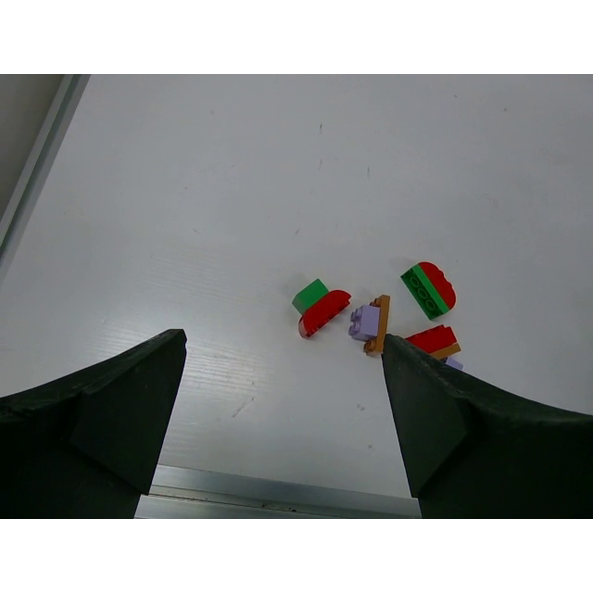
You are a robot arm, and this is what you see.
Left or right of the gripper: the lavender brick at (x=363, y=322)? right
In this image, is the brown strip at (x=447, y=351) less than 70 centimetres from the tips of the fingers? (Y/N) Y
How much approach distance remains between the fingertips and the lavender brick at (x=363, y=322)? approx. 14.3 centimetres
